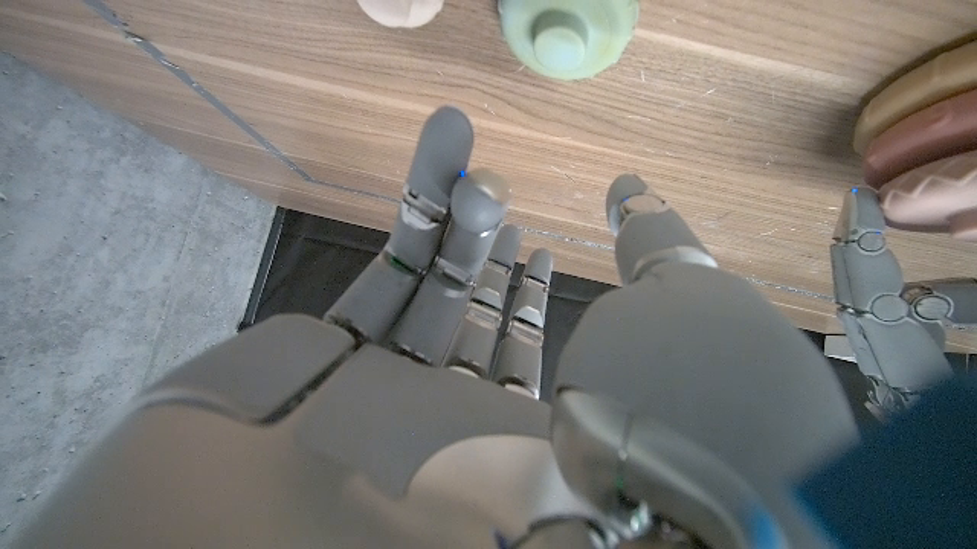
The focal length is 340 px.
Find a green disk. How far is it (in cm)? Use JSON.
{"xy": [568, 31], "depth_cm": 15.0}
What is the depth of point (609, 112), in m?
0.23
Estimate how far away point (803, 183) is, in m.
0.26
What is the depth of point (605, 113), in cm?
23.5
